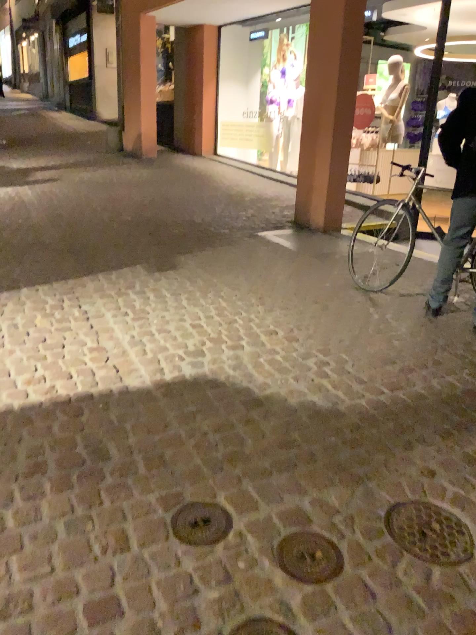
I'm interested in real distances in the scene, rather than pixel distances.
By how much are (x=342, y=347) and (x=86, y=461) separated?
162cm

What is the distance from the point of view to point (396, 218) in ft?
12.1

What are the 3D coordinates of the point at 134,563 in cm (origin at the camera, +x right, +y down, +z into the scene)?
(-31, 75, 156)

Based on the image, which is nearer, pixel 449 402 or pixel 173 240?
pixel 449 402

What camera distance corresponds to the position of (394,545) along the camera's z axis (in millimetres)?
1695

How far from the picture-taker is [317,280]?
4094mm

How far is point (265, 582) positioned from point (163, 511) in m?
0.42

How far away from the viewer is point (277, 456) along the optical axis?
2.08 m

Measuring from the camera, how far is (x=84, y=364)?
2660 millimetres

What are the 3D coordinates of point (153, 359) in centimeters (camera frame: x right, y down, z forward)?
(-44, 26, 276)

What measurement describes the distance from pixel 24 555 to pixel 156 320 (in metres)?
1.80

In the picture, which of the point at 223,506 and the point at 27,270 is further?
the point at 27,270

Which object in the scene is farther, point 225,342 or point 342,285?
point 342,285

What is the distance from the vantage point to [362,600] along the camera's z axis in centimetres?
149

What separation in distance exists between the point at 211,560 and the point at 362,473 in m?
0.71

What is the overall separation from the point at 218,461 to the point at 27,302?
1915 mm

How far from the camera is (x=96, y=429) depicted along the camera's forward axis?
7.13 ft

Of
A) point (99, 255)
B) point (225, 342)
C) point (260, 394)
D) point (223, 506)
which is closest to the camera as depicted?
point (223, 506)

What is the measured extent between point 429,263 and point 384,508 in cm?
241

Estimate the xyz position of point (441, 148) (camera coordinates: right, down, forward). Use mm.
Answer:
(1236, -978, 3191)

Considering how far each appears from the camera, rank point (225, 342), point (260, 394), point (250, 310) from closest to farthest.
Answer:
point (260, 394) < point (225, 342) < point (250, 310)

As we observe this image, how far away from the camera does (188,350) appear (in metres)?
2.90

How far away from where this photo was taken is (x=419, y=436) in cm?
227
